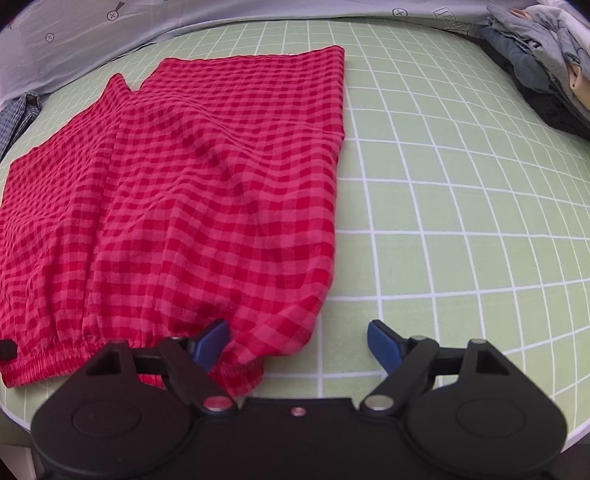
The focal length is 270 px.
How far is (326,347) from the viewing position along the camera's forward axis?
160 millimetres

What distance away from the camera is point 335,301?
172 mm

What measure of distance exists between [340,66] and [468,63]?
0.275m

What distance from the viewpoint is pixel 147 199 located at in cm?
19.8

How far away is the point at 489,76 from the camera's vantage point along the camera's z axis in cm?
30.6

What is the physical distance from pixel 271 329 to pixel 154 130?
0.245 m

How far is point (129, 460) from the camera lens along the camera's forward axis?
3.3 cm

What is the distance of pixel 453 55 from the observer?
1.078ft

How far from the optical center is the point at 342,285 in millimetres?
176

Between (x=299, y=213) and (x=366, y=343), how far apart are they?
0.090m

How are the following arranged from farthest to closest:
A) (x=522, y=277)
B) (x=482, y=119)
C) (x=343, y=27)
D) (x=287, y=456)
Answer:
(x=343, y=27) → (x=482, y=119) → (x=522, y=277) → (x=287, y=456)

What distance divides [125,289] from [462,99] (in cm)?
40.9

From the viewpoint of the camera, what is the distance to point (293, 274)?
0.161m

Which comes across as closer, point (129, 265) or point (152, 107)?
point (129, 265)

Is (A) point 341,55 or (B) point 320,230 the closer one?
(B) point 320,230

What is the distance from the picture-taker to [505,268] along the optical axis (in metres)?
0.176

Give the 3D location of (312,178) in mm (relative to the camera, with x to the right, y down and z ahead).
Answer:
(8, -53, 183)

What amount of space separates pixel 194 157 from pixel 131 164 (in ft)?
0.234

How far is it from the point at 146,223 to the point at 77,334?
10.1 cm

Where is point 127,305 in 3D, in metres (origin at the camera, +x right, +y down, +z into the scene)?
(-0.117, 0.033, 0.156)

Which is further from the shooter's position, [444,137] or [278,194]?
[444,137]

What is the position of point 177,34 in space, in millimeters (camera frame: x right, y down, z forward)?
(-257, -460, 391)

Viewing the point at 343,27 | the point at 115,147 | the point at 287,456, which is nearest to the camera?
the point at 287,456
